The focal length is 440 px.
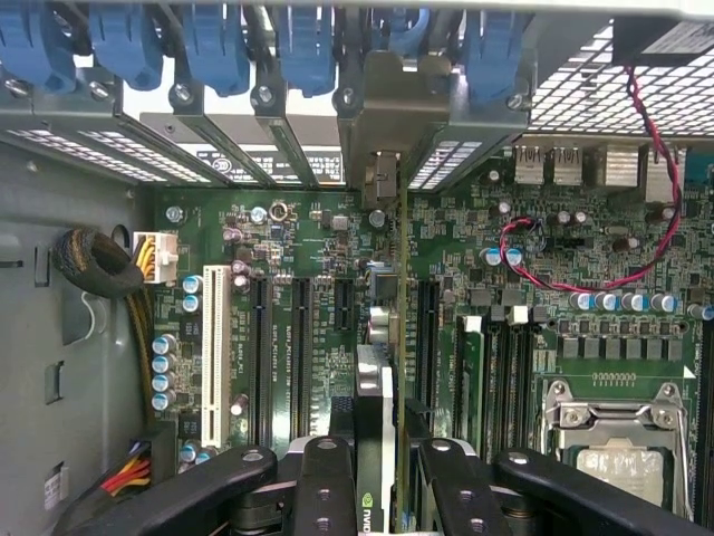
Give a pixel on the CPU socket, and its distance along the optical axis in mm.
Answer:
(608, 446), 214 mm

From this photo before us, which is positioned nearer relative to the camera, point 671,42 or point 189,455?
point 671,42

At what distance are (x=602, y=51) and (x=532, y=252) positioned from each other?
11.9 cm

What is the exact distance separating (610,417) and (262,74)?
221 millimetres

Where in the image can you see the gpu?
[376, 434]

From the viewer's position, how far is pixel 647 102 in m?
0.144

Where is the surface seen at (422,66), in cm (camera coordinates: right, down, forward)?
(1.6, -4.9, 10.3)

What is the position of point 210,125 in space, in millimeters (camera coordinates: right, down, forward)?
(-40, -40, 119)

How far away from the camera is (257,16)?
96 mm

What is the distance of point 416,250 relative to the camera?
0.217 meters

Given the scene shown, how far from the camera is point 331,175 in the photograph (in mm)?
189

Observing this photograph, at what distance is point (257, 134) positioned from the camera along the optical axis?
0.127 metres

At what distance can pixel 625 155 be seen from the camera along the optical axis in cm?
18.8

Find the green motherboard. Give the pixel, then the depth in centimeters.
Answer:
(301, 236), 21.7 centimeters

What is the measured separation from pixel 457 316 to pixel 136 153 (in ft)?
0.511

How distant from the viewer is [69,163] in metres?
0.158

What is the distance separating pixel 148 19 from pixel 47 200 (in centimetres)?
9.0

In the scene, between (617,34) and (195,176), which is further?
(195,176)

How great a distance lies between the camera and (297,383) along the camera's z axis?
21.8 centimetres
